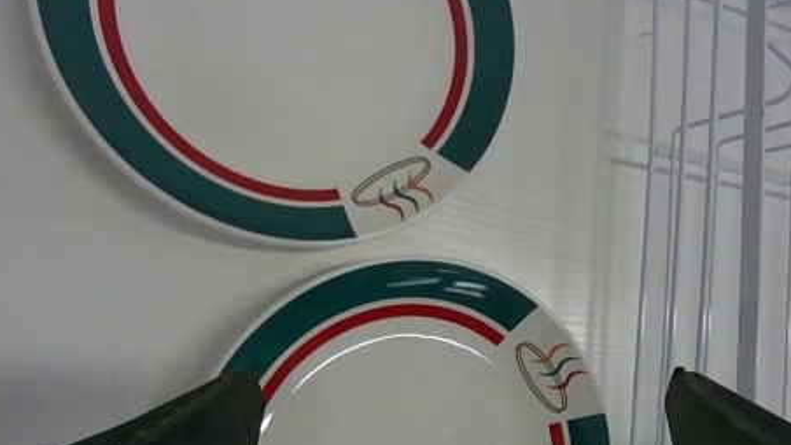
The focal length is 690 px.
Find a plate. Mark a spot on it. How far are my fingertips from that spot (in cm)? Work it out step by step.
Where the fingertips would meet: pixel (460, 387), depth ≈ 14.9 cm
Plate: pixel (284, 51), depth ≈ 30.1 cm
Forward = object depth - fingertip depth = 30.1 - 14.9 = 15.2 cm
Right of the fingertips ≈ -8.4 cm
Down from the fingertips ≈ -12.9 cm
Straight-line distance = √(forward² + right² + down²) = √(15.2² + (-8.4)² + (-12.9)²) = 21.6 cm
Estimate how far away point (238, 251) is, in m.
0.29
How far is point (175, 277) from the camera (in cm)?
28.1
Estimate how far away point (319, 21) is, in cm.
30.8
